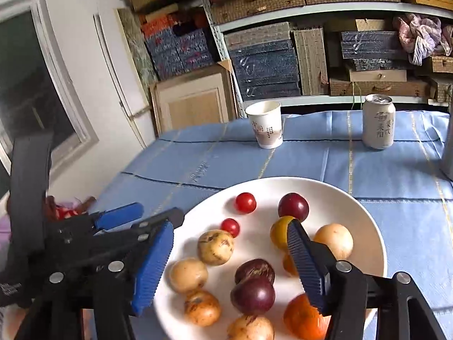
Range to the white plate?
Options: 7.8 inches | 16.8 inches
7.8 inches
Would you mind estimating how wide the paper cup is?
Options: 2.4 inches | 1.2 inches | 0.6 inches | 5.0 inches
2.4 inches
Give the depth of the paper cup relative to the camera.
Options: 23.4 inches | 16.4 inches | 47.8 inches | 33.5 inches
16.4 inches
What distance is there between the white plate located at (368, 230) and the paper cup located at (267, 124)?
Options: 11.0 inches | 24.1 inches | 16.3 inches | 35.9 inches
11.0 inches
